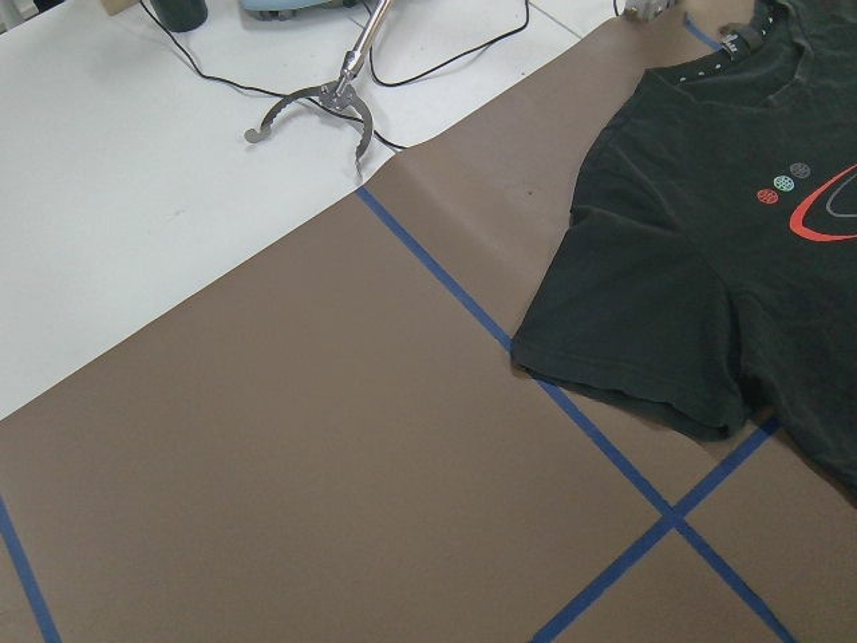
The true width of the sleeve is 160 mm.
